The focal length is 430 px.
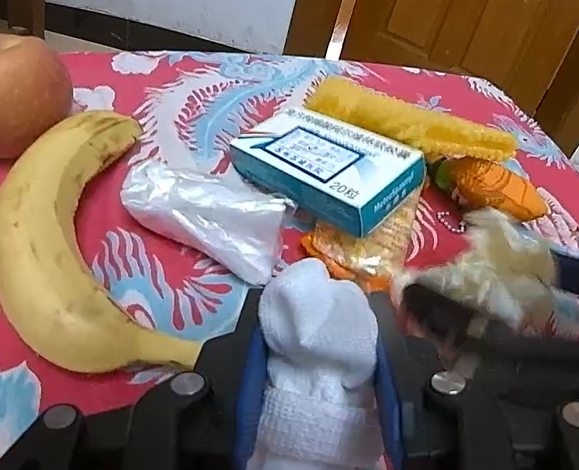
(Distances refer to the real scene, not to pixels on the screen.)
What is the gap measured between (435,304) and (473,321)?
0.020 meters

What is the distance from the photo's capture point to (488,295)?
0.156m

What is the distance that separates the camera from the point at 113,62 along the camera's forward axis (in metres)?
0.288

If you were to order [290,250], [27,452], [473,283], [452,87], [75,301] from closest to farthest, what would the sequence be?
[27,452] < [75,301] < [473,283] < [290,250] < [452,87]

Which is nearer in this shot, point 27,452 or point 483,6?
point 27,452

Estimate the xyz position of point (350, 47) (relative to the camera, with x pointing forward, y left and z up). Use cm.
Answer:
(157.5, -23.6, 73.5)

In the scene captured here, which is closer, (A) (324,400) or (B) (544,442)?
(B) (544,442)

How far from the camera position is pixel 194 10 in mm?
1237

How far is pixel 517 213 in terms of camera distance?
214 millimetres

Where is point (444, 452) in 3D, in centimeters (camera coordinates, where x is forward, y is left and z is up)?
(6.7, -2.7, -4.0)

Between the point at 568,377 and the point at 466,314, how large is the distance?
46mm

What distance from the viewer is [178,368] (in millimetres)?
148

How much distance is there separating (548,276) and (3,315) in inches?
9.45

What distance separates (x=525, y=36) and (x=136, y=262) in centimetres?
148.0

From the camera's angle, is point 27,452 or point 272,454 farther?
point 272,454

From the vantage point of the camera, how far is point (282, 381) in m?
0.102

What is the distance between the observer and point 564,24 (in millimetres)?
1073

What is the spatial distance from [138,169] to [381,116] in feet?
0.416

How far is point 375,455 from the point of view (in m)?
0.100

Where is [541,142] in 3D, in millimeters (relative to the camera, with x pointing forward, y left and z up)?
(353, -238, 83)

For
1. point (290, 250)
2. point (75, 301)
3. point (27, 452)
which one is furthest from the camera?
point (290, 250)

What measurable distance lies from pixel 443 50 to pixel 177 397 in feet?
5.220

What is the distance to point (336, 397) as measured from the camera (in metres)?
0.099
